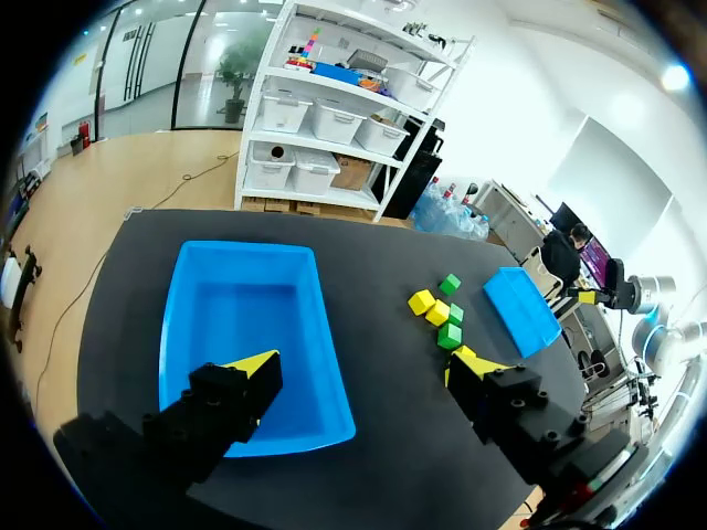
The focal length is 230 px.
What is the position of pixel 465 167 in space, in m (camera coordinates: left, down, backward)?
(-1.170, -1.188, -2.325)

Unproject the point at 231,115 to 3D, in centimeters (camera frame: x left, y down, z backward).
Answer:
(153.7, -178.9, -192.1)

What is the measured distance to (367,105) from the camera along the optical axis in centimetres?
149.2

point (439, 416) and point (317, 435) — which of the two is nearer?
point (317, 435)

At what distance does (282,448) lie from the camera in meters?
0.135

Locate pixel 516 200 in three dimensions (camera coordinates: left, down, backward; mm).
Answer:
(-1868, -856, -2327)

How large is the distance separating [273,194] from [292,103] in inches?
24.18

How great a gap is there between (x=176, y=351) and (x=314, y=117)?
4.909ft

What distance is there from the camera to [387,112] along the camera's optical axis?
5.245ft

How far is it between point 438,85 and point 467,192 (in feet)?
3.622

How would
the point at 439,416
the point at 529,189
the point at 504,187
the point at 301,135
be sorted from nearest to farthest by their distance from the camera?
the point at 439,416, the point at 301,135, the point at 504,187, the point at 529,189

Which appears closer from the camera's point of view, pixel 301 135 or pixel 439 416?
pixel 439 416

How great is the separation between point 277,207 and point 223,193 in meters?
0.442

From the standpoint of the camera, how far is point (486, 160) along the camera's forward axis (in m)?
2.309

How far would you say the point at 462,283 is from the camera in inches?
20.31

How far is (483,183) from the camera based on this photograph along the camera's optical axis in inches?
101.00

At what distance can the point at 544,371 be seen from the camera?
0.424m

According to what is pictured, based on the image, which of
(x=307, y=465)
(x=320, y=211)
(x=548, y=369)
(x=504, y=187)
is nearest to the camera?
(x=307, y=465)

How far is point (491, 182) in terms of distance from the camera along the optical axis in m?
2.525

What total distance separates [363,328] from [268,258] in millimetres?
164

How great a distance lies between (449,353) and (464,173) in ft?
8.558

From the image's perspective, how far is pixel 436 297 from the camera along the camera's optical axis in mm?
443

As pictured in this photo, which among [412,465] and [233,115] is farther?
[233,115]
